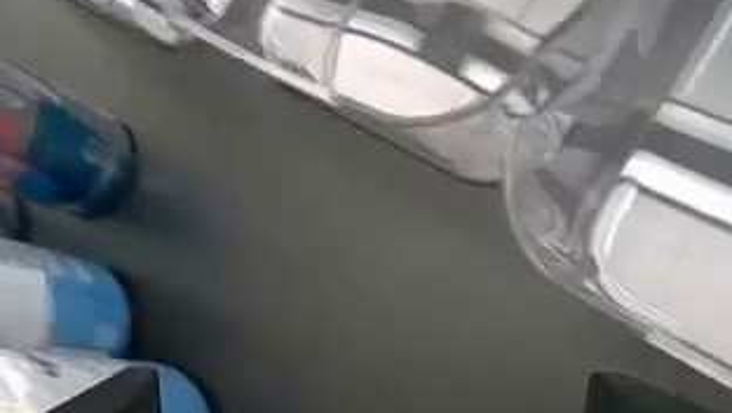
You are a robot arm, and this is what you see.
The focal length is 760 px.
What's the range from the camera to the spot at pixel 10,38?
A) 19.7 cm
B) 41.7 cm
B) 41.7 cm
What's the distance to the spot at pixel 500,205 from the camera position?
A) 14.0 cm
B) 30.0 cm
B) 30.0 cm
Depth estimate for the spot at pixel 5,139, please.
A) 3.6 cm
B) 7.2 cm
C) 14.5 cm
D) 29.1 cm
D) 29.1 cm
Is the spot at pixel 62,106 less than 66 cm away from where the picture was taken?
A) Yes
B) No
A) Yes
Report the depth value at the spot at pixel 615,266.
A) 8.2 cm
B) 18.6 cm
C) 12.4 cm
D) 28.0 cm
D) 28.0 cm
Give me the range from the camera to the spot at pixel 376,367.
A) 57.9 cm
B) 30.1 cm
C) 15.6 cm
B) 30.1 cm
